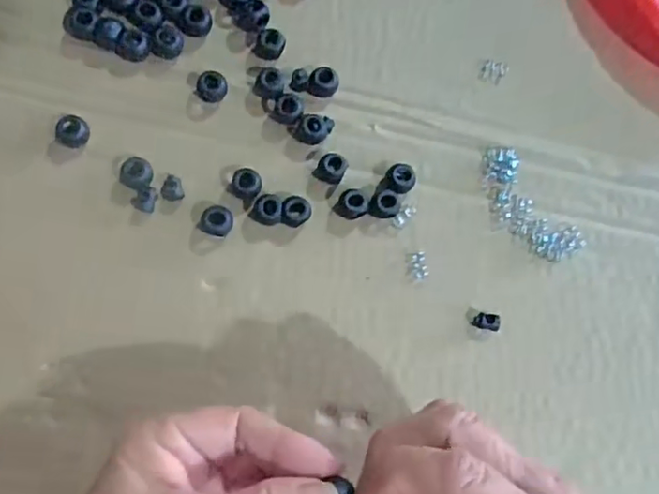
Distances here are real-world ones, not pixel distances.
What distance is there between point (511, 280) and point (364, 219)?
8.5 cm

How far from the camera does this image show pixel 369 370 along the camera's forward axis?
29.9 centimetres

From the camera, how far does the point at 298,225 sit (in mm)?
304

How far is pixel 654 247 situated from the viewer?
0.333m

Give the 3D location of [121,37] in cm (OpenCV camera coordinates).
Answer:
(-10.5, -10.6, 30.3)

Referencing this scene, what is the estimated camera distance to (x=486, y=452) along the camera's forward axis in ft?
0.703

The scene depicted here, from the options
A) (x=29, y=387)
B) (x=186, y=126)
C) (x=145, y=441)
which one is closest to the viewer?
(x=145, y=441)

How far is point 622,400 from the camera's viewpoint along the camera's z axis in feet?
1.033

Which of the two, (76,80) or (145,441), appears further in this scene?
(76,80)

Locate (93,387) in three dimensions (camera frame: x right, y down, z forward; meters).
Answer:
(-0.112, 0.067, 0.281)

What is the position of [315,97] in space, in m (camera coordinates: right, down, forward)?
(-0.008, -0.080, 0.320)

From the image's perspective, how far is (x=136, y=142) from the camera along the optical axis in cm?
30.4

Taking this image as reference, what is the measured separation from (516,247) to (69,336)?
0.232 meters

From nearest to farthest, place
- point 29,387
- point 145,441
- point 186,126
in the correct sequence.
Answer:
point 145,441 < point 29,387 < point 186,126

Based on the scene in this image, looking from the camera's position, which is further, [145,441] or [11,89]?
[11,89]

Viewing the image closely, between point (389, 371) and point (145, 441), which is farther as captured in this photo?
point (389, 371)

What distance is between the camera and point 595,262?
12.82 inches

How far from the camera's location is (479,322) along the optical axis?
309 millimetres

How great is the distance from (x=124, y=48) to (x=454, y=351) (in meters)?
0.229

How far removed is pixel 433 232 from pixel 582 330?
3.76 inches

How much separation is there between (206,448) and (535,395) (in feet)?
0.569

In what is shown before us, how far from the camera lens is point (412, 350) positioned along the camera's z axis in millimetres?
305

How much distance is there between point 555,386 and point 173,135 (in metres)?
0.237
